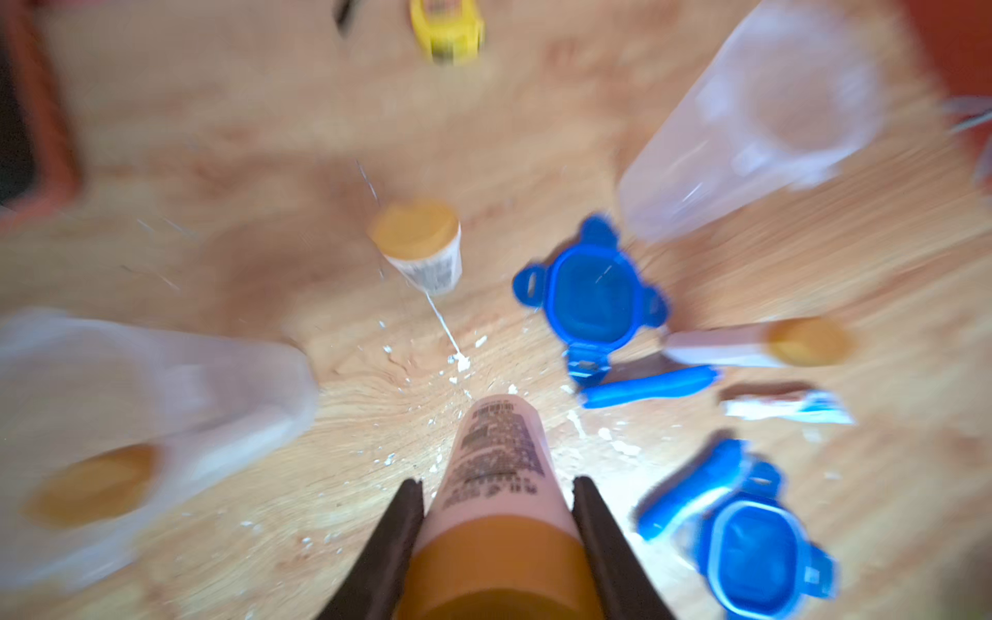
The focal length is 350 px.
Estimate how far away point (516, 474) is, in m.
0.08
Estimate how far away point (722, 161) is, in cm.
19.0
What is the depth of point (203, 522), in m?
0.24
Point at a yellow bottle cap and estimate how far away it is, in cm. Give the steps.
Pixel: (411, 231)
Endpoints: (371, 237), (458, 223)
Size in pixels = √((458 − 371)² + (237 − 223)²) = 88 px
True size ≈ 4.2 cm
Depth = focal length × true size ÷ size in pixels = 350 × 4.2 ÷ 88 = 16.7 cm
